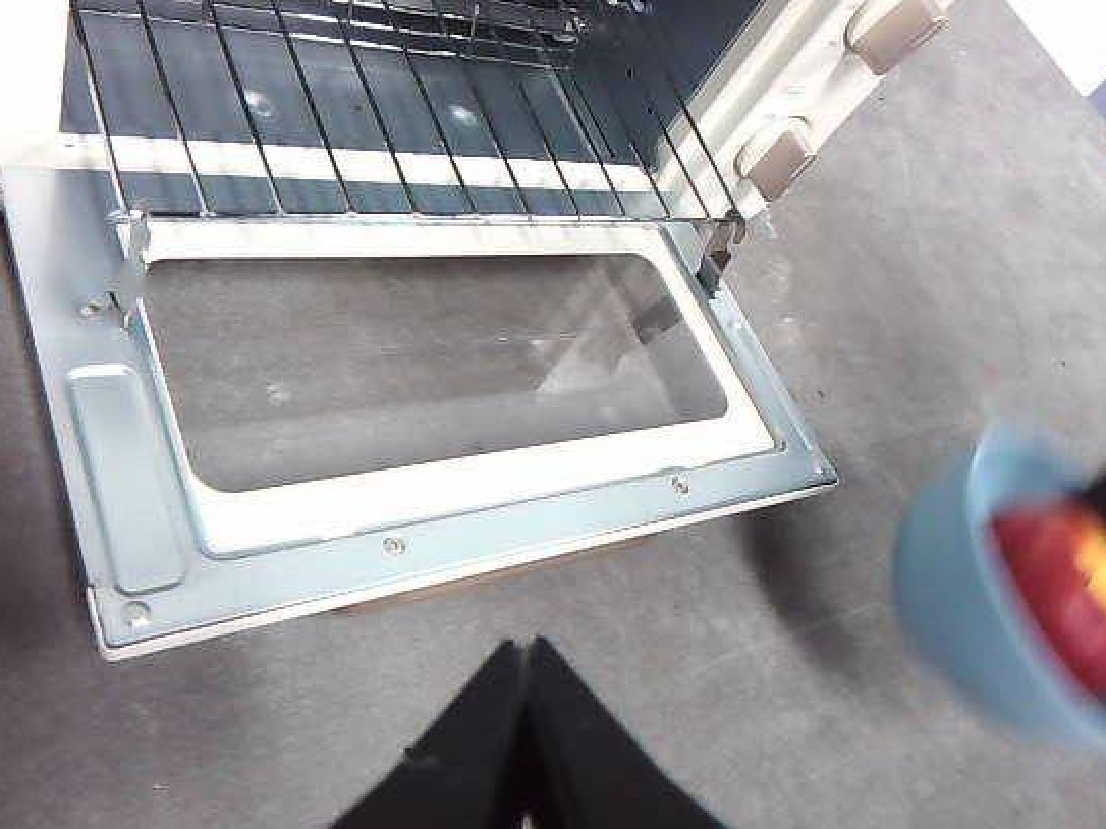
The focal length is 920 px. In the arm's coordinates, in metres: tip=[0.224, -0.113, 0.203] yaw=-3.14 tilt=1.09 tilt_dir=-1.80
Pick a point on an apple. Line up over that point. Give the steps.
Apple: pixel (1062, 553)
Where the gripper would land: below the image
Gap right in the image ≈ 0.235 m
Gap up in the image ≈ 0.120 m
Image right, in the arm's axes = (cos(yaw), sin(yaw)) = (cos(-3.14), sin(-3.14)) = (-1.000, -0.002)
Image up, in the arm's axes = (-sin(yaw), cos(yaw)) = (0.002, -1.000)
Move = gap right × image right + gap up × image up = 0.235 × (-1.000, -0.002) + 0.120 × (0.002, -1.000) = (-0.235, -0.120) m
Goal = tip + move = (0.224, -0.113) + (-0.235, -0.120) = (-0.011, -0.233) m
Length of the move = √((-0.235)² + (-0.120)²) = 0.264 m
Already lined up (within 0.02 m)? 0.264 ≥ 0.02, so no
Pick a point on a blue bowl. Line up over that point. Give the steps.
Blue bowl: pixel (962, 612)
Where the gripper would land: below the image
Gap right in the image ≈ 0.198 m
Gap up in the image ≈ 0.098 m
Image right, in the arm's axes = (cos(yaw), sin(yaw)) = (cos(-3.14), sin(-3.14)) = (-1.000, -0.002)
Image up, in the arm's axes = (-sin(yaw), cos(yaw)) = (0.002, -1.000)
Move = gap right × image right + gap up × image up = 0.198 × (-1.000, -0.002) + 0.098 × (0.002, -1.000) = (-0.198, -0.098) m
Goal = tip + move = (0.224, -0.113) + (-0.198, -0.098) = (0.026, -0.211) m
Length of the move = √((-0.198)² + (-0.098)²) = 0.221 m
Already lined up (within 0.02 m)? 0.221 ≥ 0.02, so no
